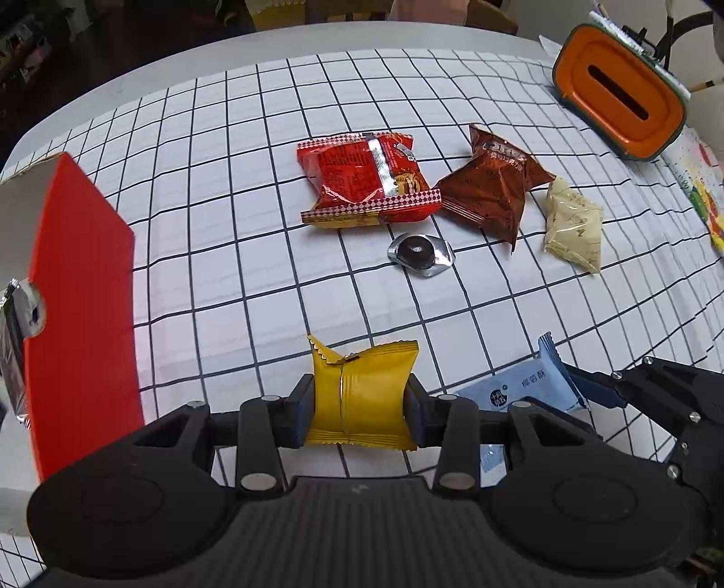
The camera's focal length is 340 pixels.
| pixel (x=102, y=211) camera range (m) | 0.18 |
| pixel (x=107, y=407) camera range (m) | 0.15 |
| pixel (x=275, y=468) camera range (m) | 0.06 |
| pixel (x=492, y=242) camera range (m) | 0.26 |
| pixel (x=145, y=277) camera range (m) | 0.22 |
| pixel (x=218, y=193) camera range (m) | 0.25 |
